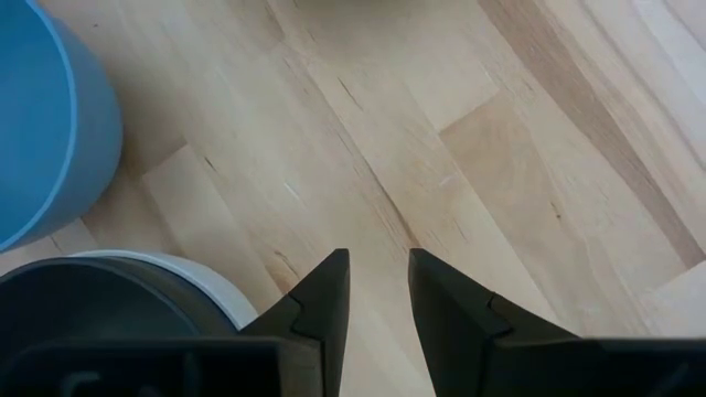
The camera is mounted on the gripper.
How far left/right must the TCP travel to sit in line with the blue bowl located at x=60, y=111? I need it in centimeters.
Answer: About 20.4 centimeters left, I think.
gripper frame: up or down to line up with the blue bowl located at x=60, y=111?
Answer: Move up.
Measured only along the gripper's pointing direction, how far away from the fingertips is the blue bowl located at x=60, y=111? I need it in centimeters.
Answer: Estimated 14.5 centimeters.
